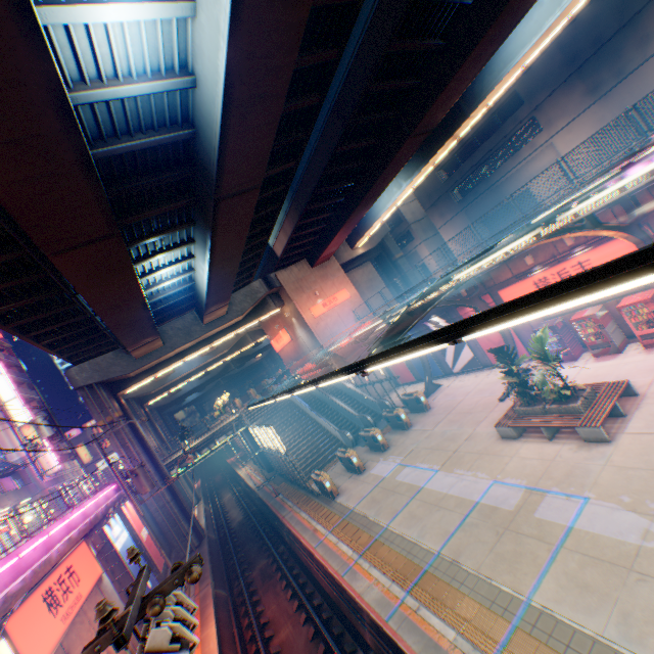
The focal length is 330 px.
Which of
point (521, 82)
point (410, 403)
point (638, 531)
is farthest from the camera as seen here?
point (521, 82)

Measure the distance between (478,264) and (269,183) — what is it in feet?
43.4

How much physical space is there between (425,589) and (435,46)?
64.5 feet

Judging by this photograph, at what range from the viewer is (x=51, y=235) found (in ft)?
29.9

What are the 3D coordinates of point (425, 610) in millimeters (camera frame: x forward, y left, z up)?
(8500, -2563, -7371)

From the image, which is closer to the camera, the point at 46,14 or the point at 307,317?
the point at 46,14

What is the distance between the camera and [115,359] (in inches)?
940

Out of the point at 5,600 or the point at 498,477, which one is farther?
the point at 498,477

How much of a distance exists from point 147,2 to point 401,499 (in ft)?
55.9

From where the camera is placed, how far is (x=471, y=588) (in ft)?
27.3

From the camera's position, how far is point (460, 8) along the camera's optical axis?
12828 millimetres

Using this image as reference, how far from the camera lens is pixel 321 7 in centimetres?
923

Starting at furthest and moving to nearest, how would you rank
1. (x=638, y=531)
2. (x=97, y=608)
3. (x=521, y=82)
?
(x=521, y=82), (x=638, y=531), (x=97, y=608)

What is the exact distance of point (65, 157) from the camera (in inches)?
289

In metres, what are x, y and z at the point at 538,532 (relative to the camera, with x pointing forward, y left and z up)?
(8.60, -5.55, -5.42)

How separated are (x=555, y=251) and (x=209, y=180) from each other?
1511 cm

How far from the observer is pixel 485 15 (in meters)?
12.4

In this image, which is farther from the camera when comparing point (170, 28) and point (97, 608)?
point (170, 28)

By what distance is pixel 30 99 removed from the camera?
596 centimetres

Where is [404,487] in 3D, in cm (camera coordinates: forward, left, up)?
(1434, -338, -706)

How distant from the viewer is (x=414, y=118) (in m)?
16.4

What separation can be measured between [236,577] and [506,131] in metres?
42.9

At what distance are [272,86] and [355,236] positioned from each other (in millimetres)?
24342
